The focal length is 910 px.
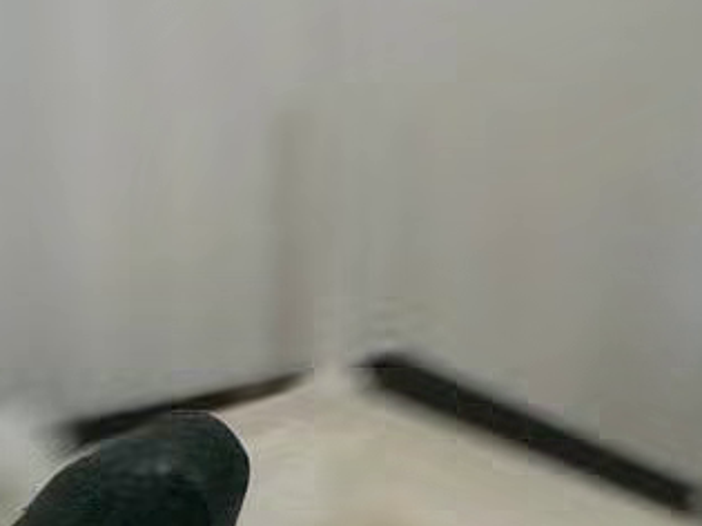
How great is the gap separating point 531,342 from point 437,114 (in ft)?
0.733

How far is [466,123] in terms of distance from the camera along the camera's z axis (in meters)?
0.819

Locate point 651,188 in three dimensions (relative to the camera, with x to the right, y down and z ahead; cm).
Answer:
(25.4, -6.4, 74.9)

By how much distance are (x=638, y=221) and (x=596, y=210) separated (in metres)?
0.038

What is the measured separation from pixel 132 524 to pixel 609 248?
73.7 centimetres

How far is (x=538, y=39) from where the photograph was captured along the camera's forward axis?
0.785 meters

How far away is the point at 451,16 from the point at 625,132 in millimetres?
187

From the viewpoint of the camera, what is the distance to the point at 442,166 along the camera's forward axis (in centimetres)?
83.3

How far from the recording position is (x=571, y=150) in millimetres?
779

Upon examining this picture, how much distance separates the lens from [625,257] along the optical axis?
766mm

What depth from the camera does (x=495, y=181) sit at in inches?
31.98

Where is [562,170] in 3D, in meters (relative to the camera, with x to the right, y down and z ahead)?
(0.185, -0.081, 0.784)

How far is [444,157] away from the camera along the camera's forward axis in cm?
83.2

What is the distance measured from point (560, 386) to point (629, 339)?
0.080m

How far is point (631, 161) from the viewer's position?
2.479ft

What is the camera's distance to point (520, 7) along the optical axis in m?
0.791

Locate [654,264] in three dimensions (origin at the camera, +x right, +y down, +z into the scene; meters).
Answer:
(0.259, 0.000, 0.754)
